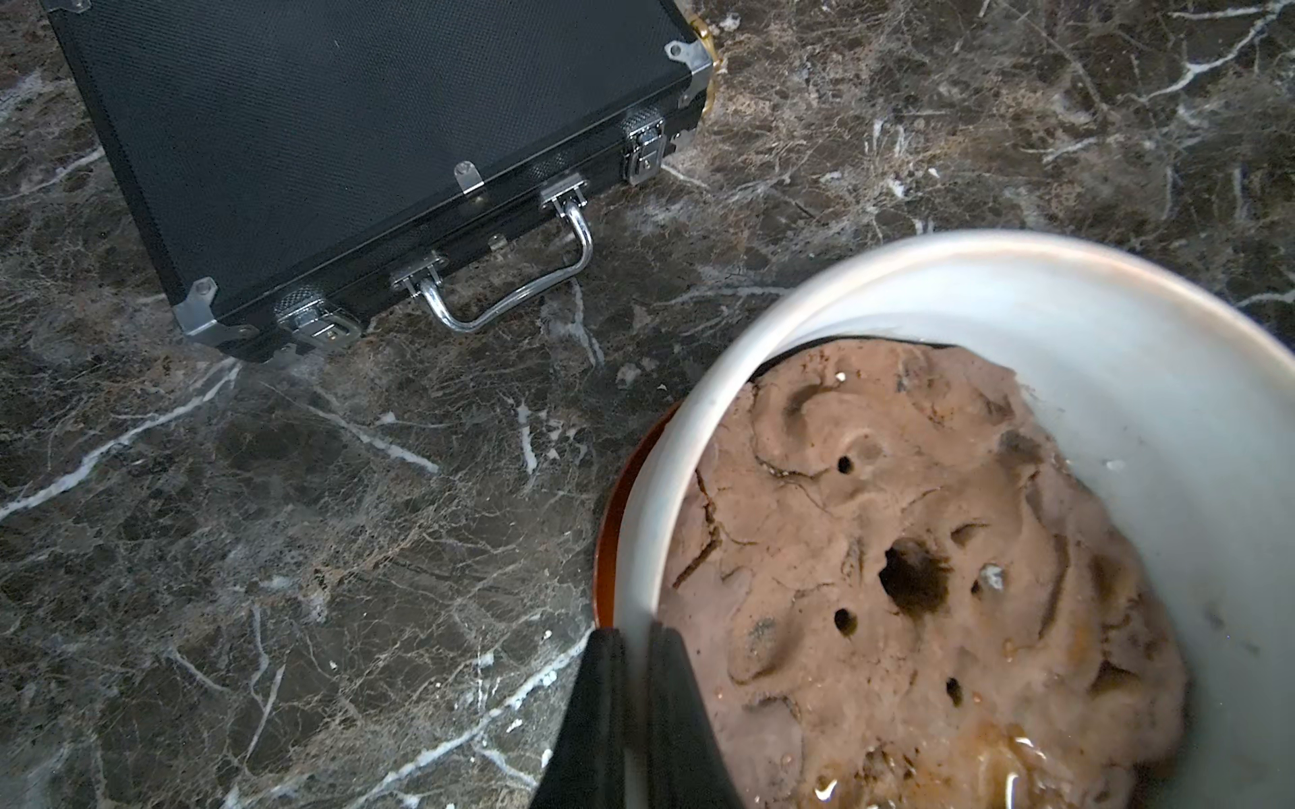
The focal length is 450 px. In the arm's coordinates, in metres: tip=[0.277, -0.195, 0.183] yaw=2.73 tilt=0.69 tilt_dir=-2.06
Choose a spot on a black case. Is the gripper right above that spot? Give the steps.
Black case: at (351, 125)
Spot straight below the gripper: (616, 556)
Offset right in the picture ≈ -0.138 m
Offset up in the picture ≈ 0.204 m
Picture right, in the arm's axes = (cos(yaw), sin(yaw)) = (cos(2.73), sin(2.73)) = (-0.916, 0.400)
Picture up, in the arm's axes = (-sin(yaw), cos(yaw)) = (-0.400, -0.916)
Move = offset right × picture right + offset up × picture up = -0.138 × (-0.916, 0.400) + 0.204 × (-0.400, -0.916) = (0.045, -0.242) m
Target = tip + move = (0.277, -0.195) + (0.045, -0.242) = (0.322, -0.437) m
Distance to move = √(0.045² + (-0.242)²) = 0.246 m
Lined up (within 0.02 m)? 0.246 ≥ 0.02, so no
